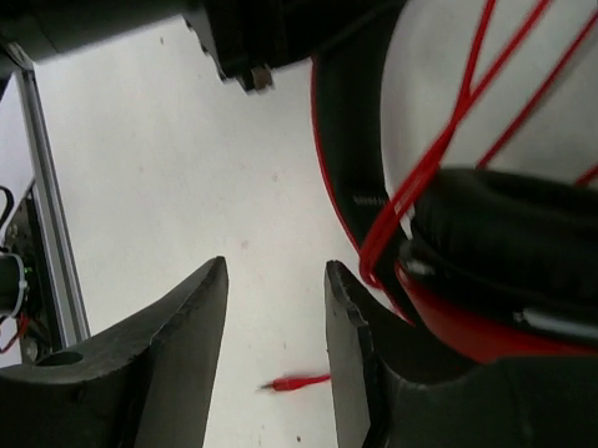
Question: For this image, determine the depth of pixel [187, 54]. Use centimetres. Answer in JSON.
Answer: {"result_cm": 36.3}

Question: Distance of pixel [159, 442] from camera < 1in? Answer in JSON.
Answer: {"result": false}

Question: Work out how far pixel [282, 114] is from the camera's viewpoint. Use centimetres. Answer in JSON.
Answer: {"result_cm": 28.7}

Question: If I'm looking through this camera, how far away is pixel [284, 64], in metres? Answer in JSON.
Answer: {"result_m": 0.173}

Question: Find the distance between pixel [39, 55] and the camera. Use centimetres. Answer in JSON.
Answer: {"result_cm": 14.5}

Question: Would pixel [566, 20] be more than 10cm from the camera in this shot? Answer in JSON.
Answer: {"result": true}

